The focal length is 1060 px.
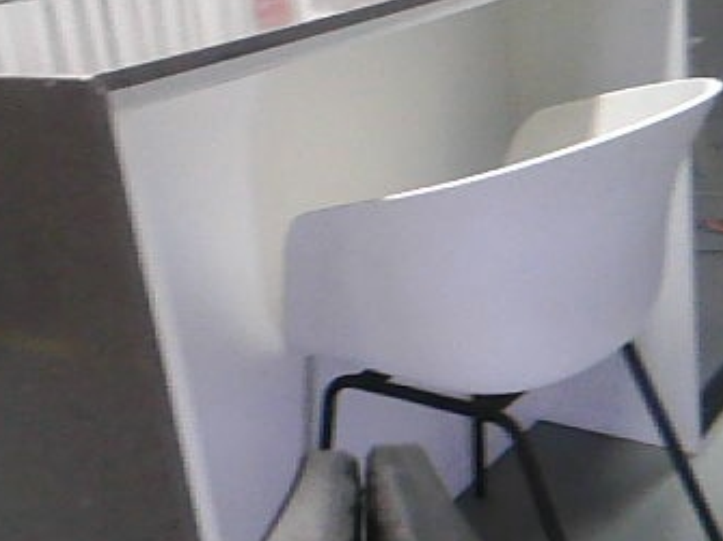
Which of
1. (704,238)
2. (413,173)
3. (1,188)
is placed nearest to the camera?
(1,188)

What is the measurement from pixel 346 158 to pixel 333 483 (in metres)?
1.40

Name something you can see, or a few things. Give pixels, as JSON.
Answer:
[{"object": "countertop", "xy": [20, 18]}]

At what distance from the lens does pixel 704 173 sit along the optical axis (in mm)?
1882

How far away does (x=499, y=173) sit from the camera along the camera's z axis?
1066 mm

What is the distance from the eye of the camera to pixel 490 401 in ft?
4.34

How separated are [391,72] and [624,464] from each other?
88.9 cm

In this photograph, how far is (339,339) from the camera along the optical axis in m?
1.34

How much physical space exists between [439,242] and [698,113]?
0.32 meters

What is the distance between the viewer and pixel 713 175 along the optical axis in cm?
192.9

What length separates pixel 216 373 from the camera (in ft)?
4.39

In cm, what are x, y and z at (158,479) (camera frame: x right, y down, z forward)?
(-17.8, 18.4, 94.0)

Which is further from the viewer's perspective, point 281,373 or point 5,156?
point 281,373

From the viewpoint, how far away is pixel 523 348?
4.041 feet

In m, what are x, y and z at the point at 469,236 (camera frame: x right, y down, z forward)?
(0.114, -0.036, 1.128)

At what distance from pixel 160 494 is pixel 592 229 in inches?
20.86

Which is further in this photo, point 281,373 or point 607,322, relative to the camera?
point 281,373

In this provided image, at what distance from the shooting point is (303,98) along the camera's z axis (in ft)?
4.58
